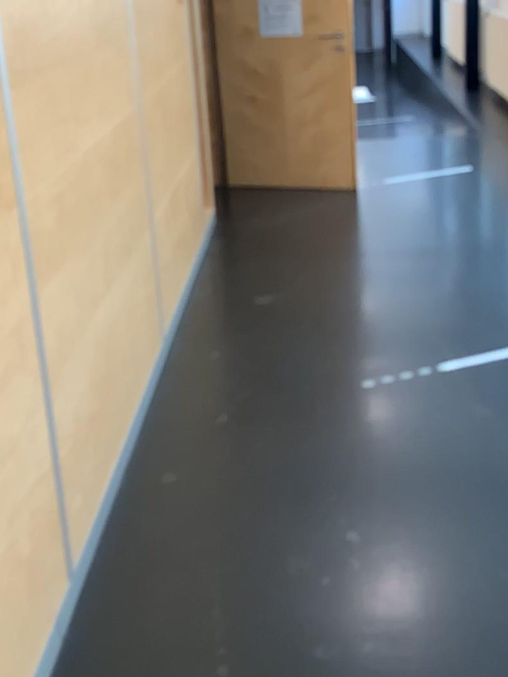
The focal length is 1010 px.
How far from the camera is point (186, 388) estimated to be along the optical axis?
3.83 metres

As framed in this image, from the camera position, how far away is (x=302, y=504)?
3.03m

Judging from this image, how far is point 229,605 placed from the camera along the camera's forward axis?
2605mm

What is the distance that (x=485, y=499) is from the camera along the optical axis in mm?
2962

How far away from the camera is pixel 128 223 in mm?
3478

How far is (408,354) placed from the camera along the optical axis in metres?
3.97

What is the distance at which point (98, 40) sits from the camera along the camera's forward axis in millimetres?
3082

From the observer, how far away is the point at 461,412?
3483 mm

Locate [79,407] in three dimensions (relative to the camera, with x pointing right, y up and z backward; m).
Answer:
(-0.47, -0.18, -2.77)

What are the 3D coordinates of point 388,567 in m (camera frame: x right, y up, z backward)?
(0.35, -0.59, -2.70)

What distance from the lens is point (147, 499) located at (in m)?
3.11

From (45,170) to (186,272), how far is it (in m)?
2.22

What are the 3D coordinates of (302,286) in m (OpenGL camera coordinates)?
(0.23, 0.25, -4.76)
